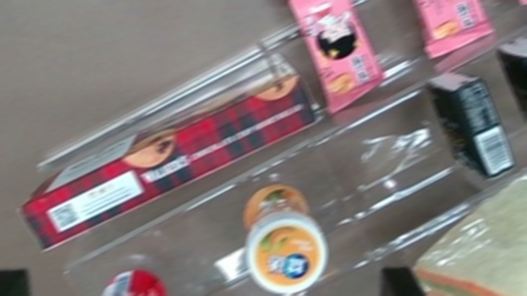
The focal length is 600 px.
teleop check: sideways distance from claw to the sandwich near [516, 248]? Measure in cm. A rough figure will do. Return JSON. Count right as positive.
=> {"right_cm": 17}
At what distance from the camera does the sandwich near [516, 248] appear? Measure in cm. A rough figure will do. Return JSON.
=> {"estimate_cm": 37}
